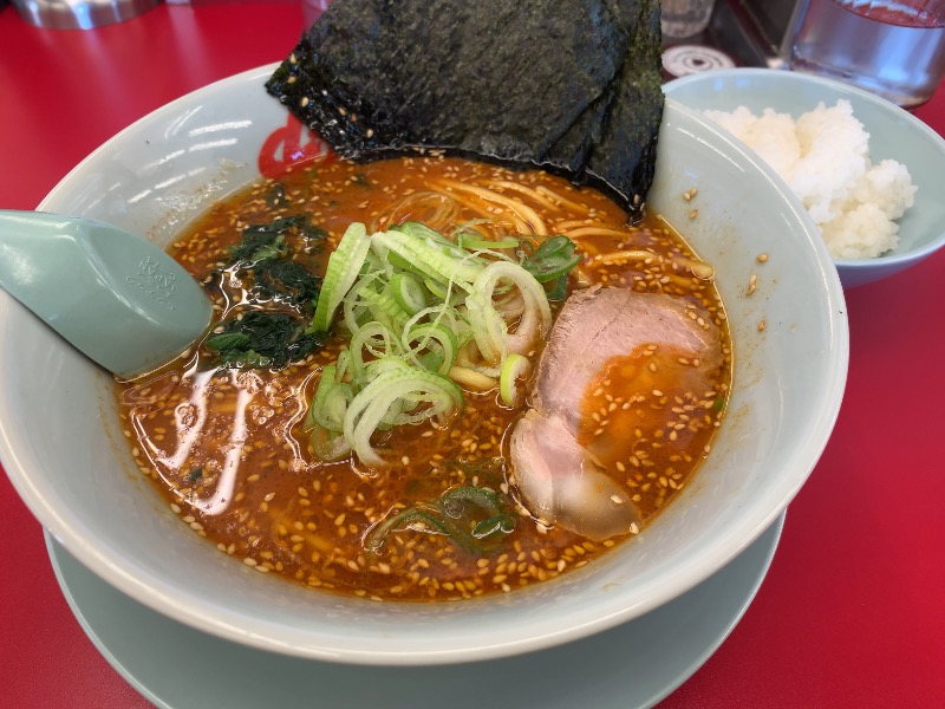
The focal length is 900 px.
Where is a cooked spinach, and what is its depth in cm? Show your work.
Position in the image: (277, 290)
Endpoints: (255, 366), (293, 215)
Apparent size = sqrt((293 - 255)^2 + (366 - 215)^2) = 156 px
True size ≈ 4.5 cm
Depth = focal length * true size / apparent size = 900 * 4.5 / 156 = 26.0 cm
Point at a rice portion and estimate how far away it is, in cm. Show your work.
Position in the image: (831, 173)
Endpoints: (738, 106), (897, 232)
Apparent size = sqrt((897 - 738)^2 + (232 - 106)^2) = 203 px
True size ≈ 6.5 cm
Depth = focal length * true size / apparent size = 900 * 6.5 / 203 = 28.8 cm
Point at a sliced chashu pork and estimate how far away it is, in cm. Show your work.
Position in the image: (581, 373)
Endpoints: (541, 518), (652, 296)
Apparent size = sqrt((652 - 541)^2 + (518 - 296)^2) = 248 px
True size ≈ 6.5 cm
Depth = focal length * true size / apparent size = 900 * 6.5 / 248 = 23.6 cm
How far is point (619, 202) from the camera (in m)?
0.28
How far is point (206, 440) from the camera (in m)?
0.23
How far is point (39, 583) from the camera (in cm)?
22.7
